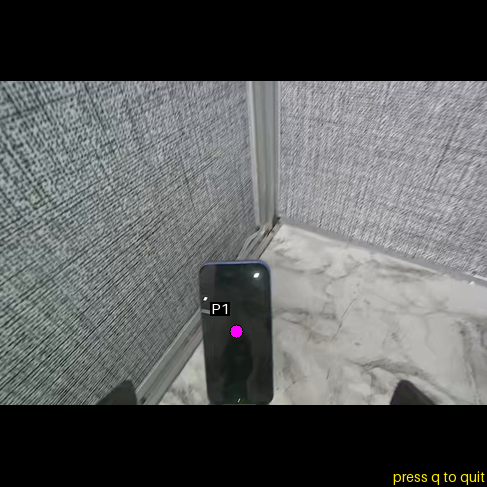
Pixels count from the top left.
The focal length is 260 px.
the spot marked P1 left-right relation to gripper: Left
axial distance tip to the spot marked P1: 13.9 cm
